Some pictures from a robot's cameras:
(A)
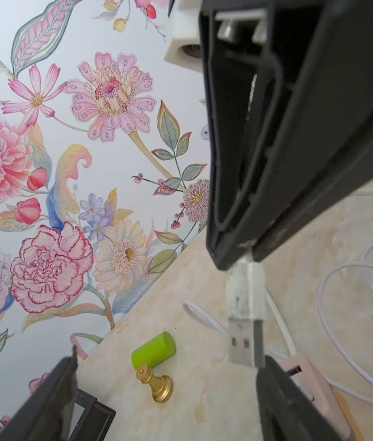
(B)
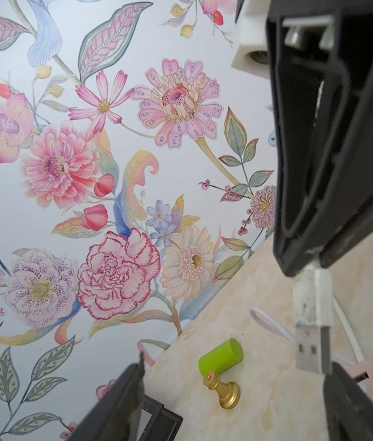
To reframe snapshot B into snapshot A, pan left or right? right
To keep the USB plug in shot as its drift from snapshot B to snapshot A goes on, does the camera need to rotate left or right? left
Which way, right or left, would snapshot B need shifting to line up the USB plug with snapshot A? left
